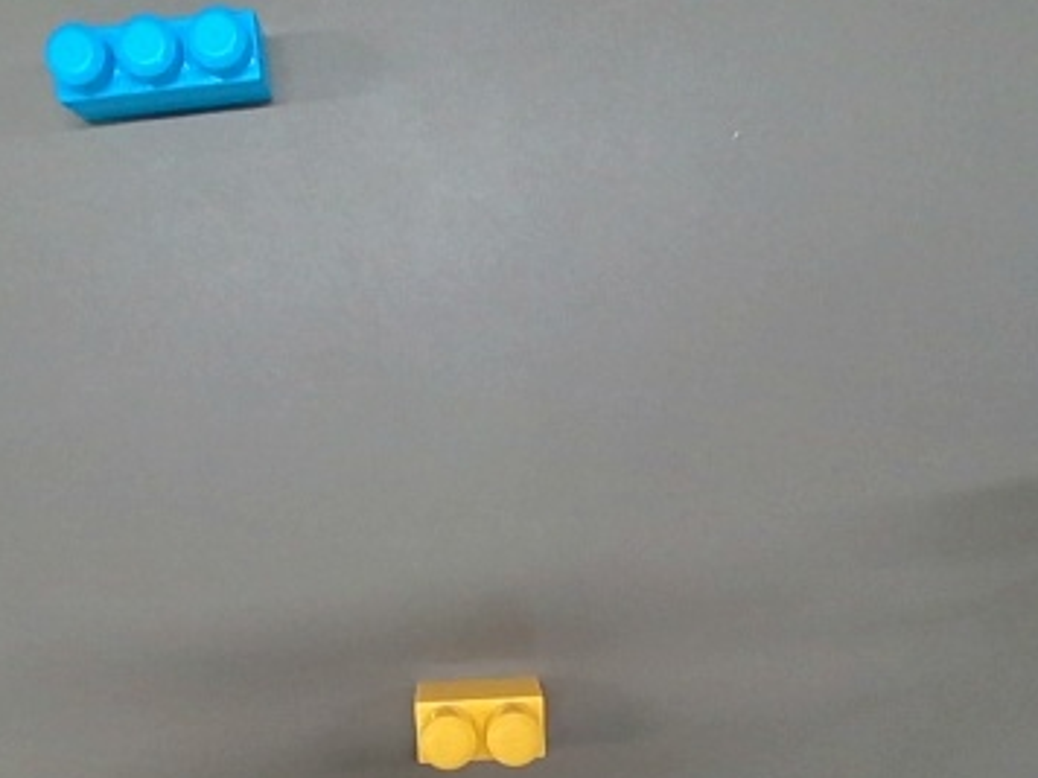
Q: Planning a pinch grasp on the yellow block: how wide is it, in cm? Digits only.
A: 4
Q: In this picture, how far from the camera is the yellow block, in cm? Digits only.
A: 56
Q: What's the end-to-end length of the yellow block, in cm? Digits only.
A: 6
